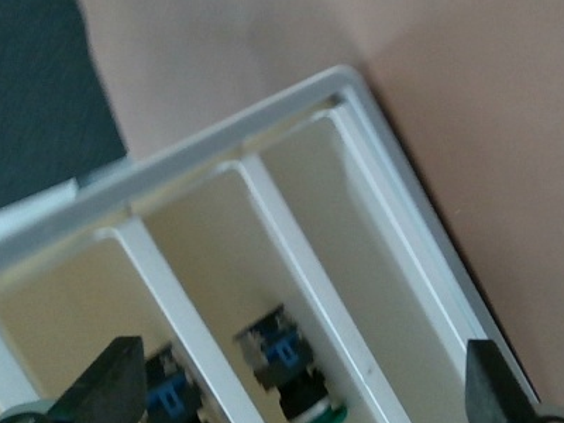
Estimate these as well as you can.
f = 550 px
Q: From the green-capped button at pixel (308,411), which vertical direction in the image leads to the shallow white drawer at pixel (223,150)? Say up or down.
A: up
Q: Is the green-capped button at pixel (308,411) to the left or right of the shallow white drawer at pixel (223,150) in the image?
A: right
